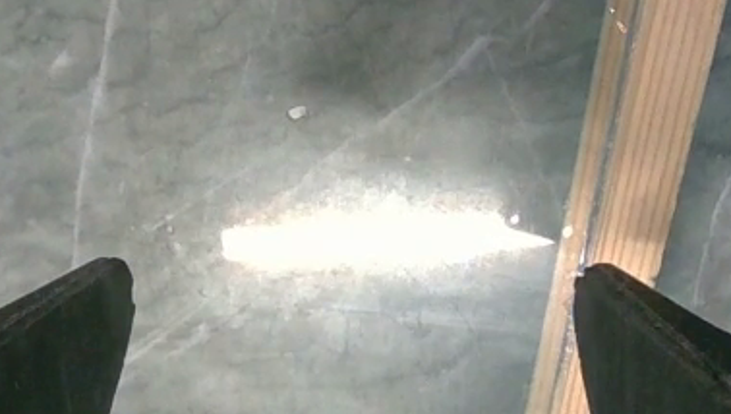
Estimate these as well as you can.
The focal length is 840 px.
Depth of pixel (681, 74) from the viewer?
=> 15.4 cm
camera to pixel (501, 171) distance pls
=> 18.5 cm
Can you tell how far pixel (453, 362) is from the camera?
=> 20.8 cm
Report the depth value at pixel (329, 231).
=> 20.2 cm
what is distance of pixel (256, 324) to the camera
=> 21.8 cm
